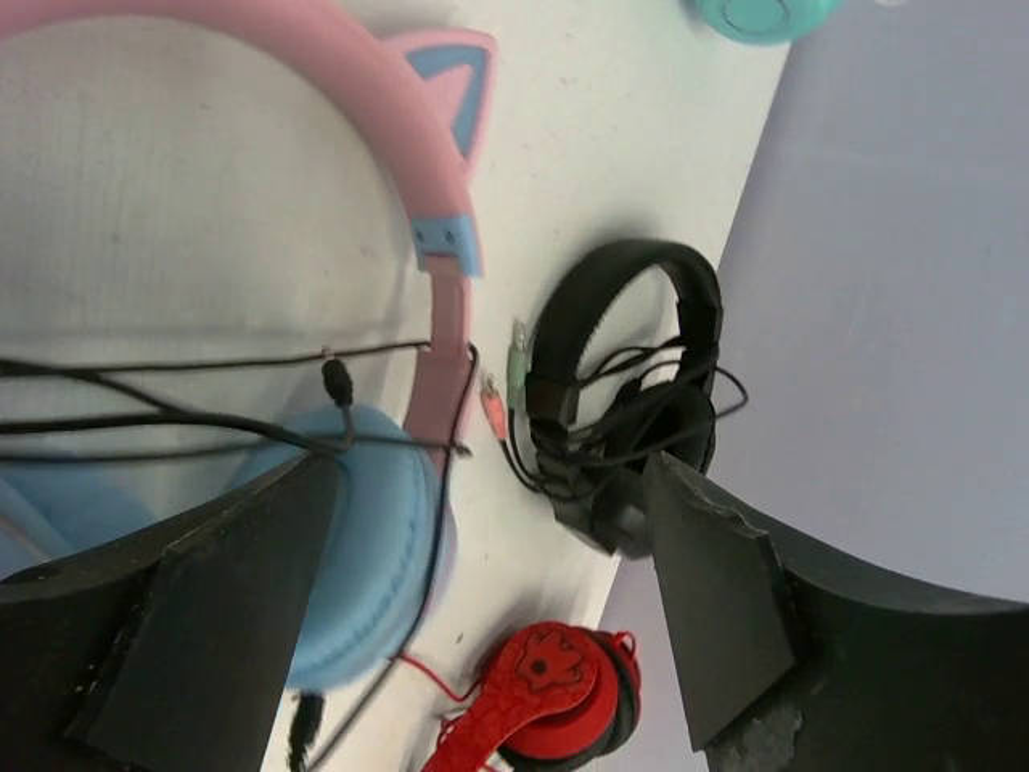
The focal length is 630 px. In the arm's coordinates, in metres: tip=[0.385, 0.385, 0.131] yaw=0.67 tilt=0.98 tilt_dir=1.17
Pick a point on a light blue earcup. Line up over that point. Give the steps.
Light blue earcup: at (762, 23)
Going straight down, the gripper lands at: (243, 355)
Error right in the image ≈ 0.274 m
Error up in the image ≈ 0.107 m
Image right, in the arm's axes = (cos(yaw), sin(yaw)) = (cos(0.67), sin(0.67)) = (0.784, 0.621)
Image up, in the arm's axes = (-sin(yaw), cos(yaw)) = (-0.621, 0.784)
Move = error right × image right + error up × image up = 0.274 × (0.784, 0.621) + 0.107 × (-0.621, 0.784) = (0.148, 0.254) m
Target = tip + move = (0.385, 0.385) + (0.148, 0.254) = (0.533, 0.639) m
Length of the move = √(0.148² + 0.254²) = 0.294 m
Lined up already (within 0.02 m)? 0.294 ≥ 0.02, so no
